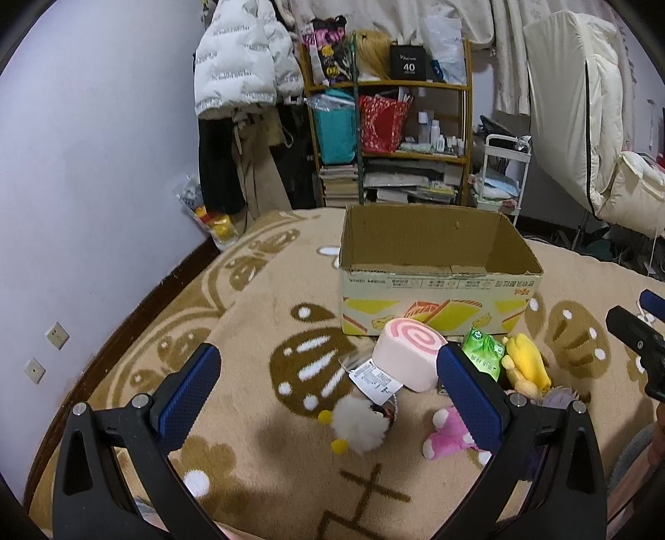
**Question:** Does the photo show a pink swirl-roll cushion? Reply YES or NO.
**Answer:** YES

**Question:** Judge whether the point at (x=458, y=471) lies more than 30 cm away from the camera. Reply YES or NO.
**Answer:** NO

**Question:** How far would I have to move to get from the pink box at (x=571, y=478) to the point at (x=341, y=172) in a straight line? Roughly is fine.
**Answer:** There isn't a pink box in this view.

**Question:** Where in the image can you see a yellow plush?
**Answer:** (x=525, y=366)

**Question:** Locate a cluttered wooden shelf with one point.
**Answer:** (x=390, y=124)

